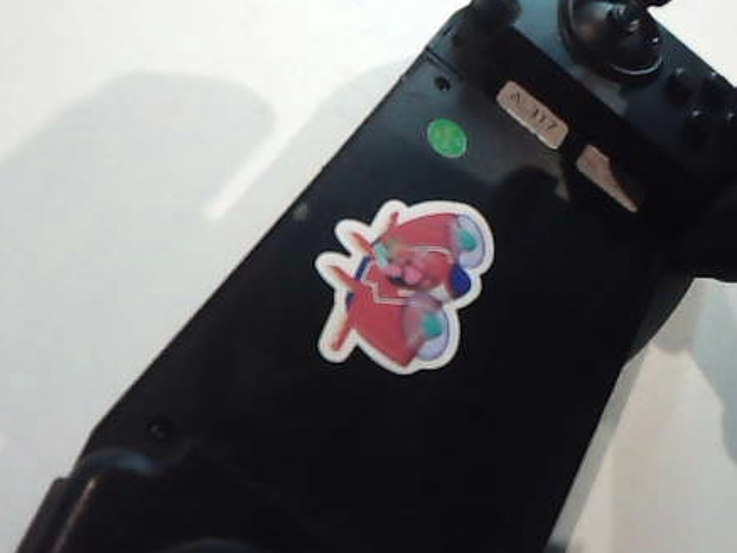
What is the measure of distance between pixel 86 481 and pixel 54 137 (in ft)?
0.277

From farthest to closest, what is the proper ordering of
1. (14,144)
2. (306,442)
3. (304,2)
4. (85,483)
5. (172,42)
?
(304,2) → (172,42) → (14,144) → (306,442) → (85,483)

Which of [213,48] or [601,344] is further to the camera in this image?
[213,48]

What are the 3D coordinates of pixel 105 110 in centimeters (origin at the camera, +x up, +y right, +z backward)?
(3.7, -5.9, -17.4)

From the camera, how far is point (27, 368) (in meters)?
0.148

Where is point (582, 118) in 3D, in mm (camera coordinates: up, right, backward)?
(39, 53, -192)

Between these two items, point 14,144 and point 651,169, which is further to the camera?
point 651,169

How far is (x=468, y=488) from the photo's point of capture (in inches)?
5.68

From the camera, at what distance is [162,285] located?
0.165 m

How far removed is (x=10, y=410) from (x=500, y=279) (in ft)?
0.333

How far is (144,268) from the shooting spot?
16.5cm

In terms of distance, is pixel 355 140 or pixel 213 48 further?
pixel 213 48

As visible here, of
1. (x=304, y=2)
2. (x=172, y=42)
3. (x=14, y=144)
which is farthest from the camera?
(x=304, y=2)

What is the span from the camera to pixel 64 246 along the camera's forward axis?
0.523 ft

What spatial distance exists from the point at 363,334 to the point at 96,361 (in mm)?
54

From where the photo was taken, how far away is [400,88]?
0.598ft

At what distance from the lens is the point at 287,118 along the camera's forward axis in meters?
0.195

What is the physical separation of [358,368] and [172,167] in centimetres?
6.8

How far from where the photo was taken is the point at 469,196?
0.174 m

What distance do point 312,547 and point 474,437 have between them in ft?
0.136

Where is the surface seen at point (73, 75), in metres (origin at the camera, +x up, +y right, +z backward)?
(0.045, -0.066, -0.174)

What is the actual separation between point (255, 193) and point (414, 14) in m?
0.083

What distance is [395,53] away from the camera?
0.220 m
